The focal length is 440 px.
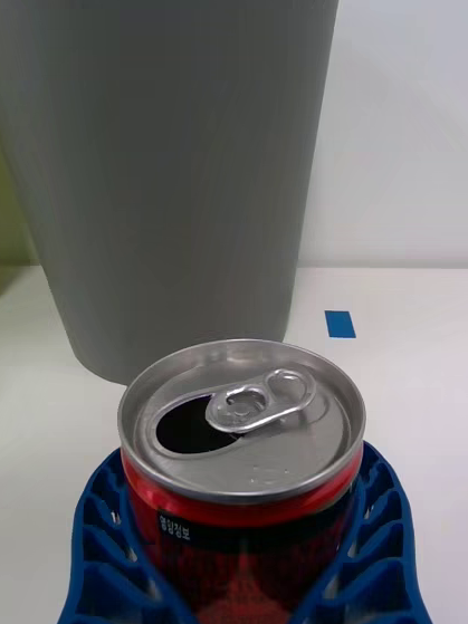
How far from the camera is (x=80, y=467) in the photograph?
215mm

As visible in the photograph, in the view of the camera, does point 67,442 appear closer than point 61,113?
No

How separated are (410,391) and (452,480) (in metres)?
0.063

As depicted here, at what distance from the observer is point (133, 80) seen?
0.549ft

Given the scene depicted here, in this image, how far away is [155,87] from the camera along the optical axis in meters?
0.169

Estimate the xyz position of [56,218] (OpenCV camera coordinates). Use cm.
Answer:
(-8.7, -4.6, 21.4)

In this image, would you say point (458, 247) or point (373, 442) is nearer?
point (373, 442)

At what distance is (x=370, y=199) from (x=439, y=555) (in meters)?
0.295

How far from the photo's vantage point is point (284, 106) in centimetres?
19.5

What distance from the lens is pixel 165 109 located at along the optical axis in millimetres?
175

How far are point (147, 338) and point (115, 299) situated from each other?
28mm

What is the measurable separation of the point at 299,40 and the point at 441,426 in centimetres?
20.4

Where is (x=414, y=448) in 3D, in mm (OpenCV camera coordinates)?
(92, 69, 223)

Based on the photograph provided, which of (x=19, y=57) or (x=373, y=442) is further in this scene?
(x=373, y=442)

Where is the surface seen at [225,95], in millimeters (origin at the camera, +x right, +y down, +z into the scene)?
(-4, -90, 177)

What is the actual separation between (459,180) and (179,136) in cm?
29.8

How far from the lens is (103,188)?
19.5 centimetres

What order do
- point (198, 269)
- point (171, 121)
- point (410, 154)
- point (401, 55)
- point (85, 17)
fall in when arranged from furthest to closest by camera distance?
1. point (410, 154)
2. point (401, 55)
3. point (198, 269)
4. point (171, 121)
5. point (85, 17)

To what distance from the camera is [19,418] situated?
0.244 m

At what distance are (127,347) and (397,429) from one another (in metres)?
0.154

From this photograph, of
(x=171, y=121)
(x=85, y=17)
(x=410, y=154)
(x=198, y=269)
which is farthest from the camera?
(x=410, y=154)

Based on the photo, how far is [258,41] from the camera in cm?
17.0

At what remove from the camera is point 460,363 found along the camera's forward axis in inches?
11.15
